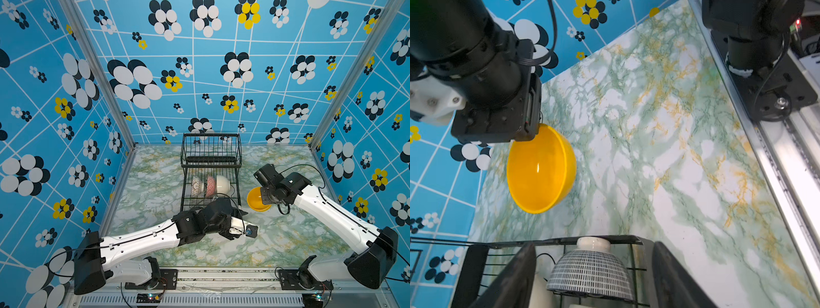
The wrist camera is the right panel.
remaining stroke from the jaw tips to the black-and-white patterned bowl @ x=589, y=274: 6.4 centimeters.
